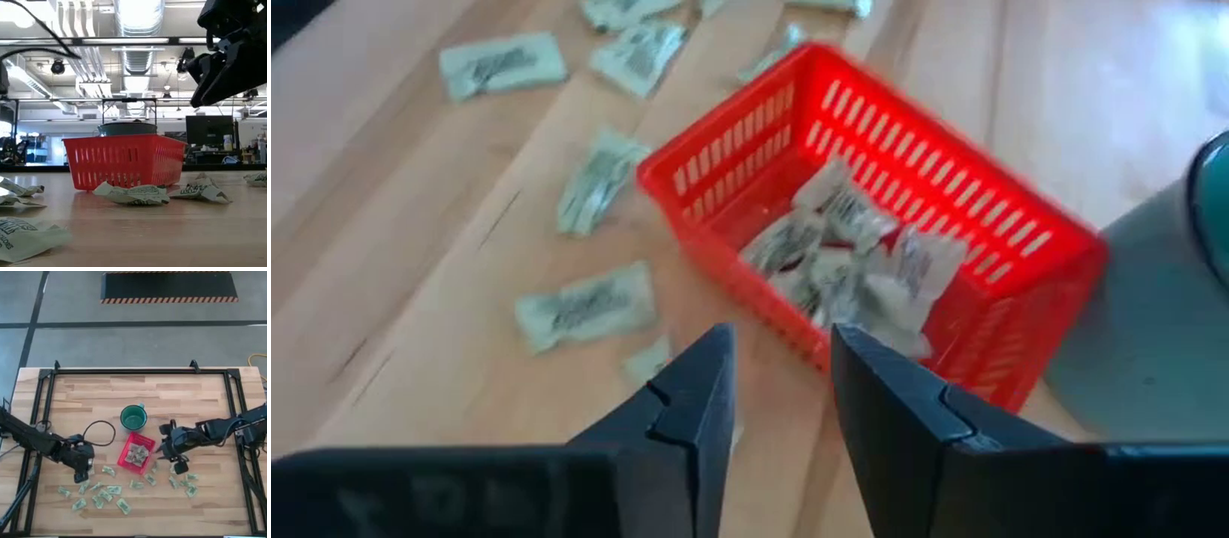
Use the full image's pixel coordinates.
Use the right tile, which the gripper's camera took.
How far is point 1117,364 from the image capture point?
18.1 centimetres

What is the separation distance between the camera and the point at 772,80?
20.6 centimetres

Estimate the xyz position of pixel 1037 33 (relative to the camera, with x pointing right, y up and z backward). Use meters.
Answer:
(0.199, 0.160, -0.332)

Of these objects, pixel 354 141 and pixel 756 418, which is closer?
pixel 756 418

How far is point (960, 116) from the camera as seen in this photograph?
288mm

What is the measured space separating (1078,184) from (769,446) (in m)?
0.23

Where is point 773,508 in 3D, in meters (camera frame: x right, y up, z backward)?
(0.010, -0.092, -0.185)

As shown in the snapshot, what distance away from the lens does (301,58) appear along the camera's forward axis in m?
0.25

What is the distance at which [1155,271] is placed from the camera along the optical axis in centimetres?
16.2

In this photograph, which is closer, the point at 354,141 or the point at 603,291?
the point at 603,291

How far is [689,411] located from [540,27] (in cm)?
28.7

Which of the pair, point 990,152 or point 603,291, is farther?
point 990,152

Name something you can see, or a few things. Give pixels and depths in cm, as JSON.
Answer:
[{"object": "red bin", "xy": [990, 323], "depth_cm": 21.3}]

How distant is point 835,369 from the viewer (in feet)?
0.34

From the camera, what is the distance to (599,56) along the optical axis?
0.27m

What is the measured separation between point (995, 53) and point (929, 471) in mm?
334

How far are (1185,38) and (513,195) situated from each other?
0.46m

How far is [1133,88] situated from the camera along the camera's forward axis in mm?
319
